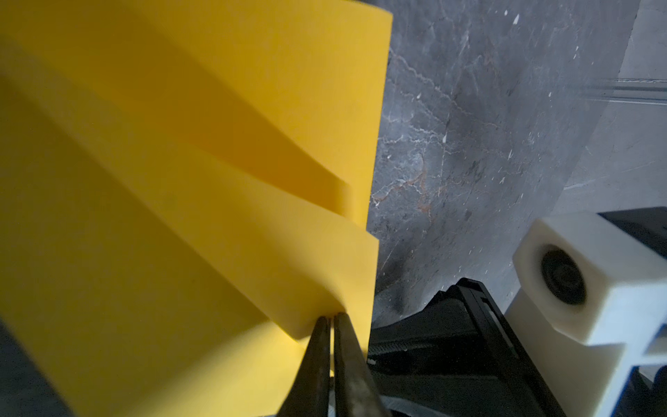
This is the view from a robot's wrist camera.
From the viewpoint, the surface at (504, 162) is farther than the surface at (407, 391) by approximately 10.5cm.
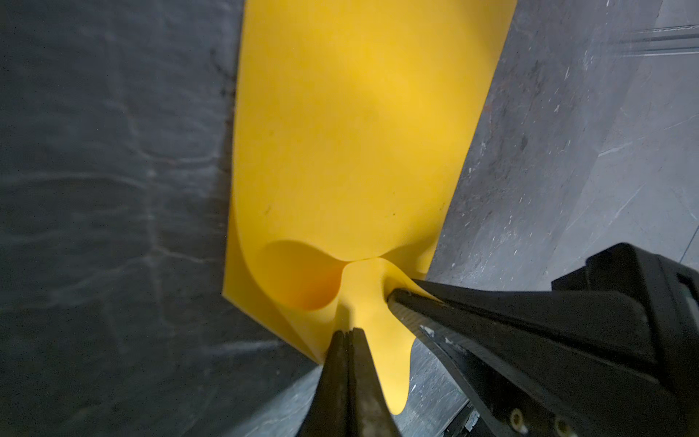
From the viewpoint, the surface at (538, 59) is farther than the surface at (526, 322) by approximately 5.7cm.
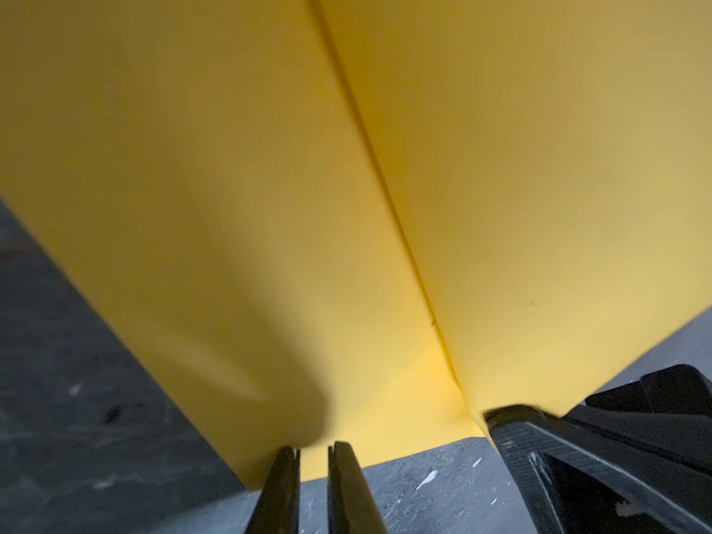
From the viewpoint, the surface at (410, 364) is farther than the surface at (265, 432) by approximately 2.3cm.
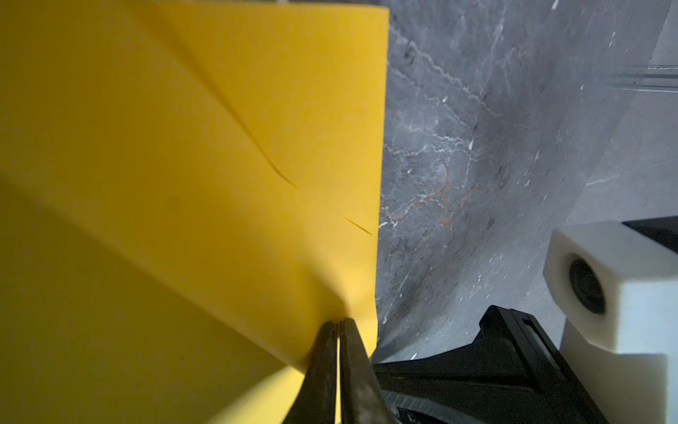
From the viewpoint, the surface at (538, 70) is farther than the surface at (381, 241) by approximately 3.7cm.
